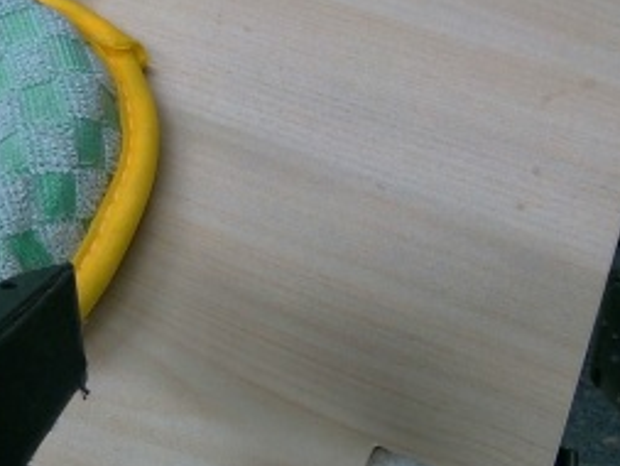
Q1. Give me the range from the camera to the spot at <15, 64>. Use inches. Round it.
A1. Approx. 5in.

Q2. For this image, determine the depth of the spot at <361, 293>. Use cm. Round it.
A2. Approx. 15cm.

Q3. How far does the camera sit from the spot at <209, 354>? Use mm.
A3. Approx. 146mm.

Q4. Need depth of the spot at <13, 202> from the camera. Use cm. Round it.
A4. Approx. 12cm.

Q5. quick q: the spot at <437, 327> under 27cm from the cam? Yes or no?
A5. Yes.

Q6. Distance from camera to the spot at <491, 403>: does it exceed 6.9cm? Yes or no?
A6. Yes.

